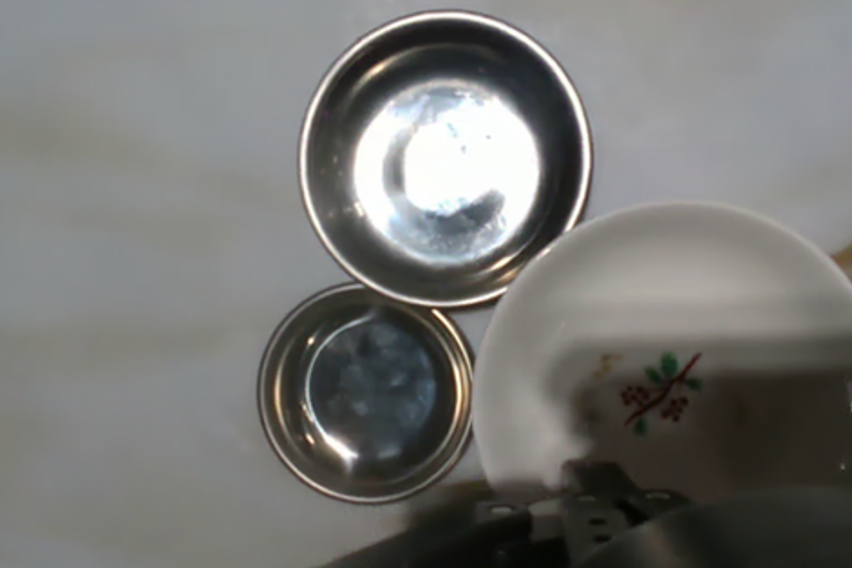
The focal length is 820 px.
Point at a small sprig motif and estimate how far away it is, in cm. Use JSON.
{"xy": [672, 380], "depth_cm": 22.0}
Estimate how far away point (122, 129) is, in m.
0.24
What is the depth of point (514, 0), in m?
0.23
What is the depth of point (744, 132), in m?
0.22
